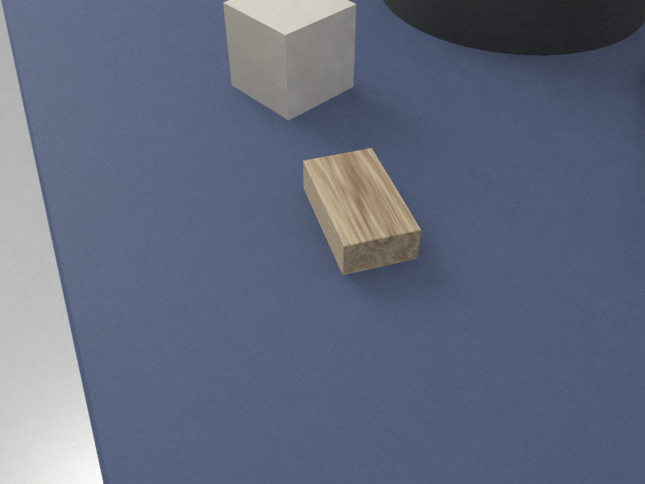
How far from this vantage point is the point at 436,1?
44.4 centimetres

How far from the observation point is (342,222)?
301mm

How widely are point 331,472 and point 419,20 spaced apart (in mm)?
327

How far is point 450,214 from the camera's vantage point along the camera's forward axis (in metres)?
0.332

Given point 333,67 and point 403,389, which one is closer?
point 403,389

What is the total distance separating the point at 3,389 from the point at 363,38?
1.159 meters

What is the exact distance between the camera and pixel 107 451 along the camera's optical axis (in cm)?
24.2

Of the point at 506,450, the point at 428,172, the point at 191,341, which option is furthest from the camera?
the point at 428,172

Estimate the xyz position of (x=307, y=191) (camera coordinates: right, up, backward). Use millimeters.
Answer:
(-7, 25, -338)

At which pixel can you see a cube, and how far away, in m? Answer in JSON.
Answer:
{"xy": [291, 51], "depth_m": 0.363}

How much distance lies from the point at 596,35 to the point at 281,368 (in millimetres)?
314

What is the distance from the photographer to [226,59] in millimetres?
439

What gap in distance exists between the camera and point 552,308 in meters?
0.290

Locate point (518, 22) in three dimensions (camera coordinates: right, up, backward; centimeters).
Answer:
(12.1, 13.6, -42.8)

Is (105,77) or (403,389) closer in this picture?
(403,389)

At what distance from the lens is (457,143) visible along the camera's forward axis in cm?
37.4

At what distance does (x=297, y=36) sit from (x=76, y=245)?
15.4 cm

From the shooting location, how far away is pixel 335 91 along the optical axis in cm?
40.6
